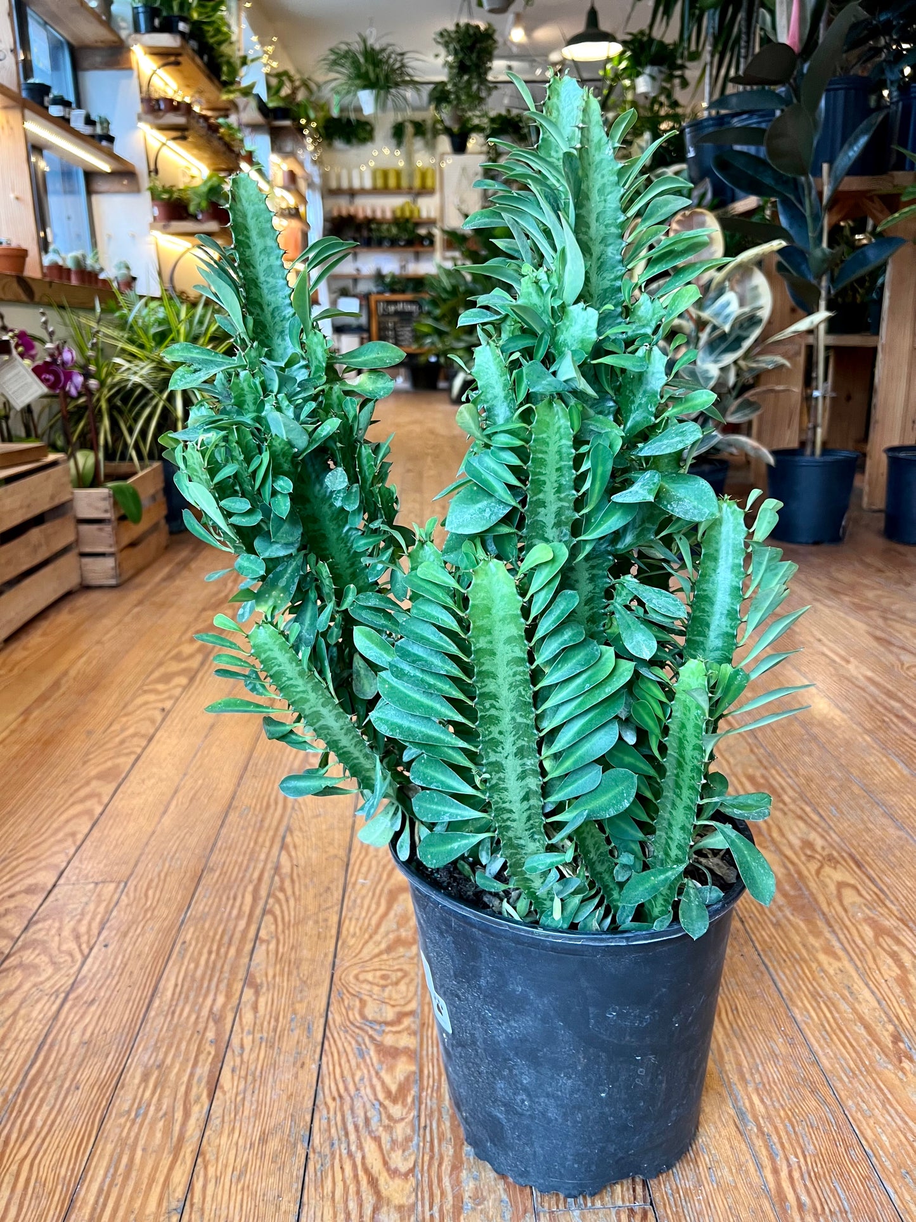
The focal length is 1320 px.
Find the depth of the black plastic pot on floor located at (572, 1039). It's about 1161 mm away.
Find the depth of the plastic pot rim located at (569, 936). It's about 1125 mm away.
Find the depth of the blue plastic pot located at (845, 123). It's about 2913 mm away.
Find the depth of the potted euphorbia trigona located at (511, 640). It's about 1068 mm away.
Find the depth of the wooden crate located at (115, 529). It's about 2747 mm away.
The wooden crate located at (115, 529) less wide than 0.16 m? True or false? false
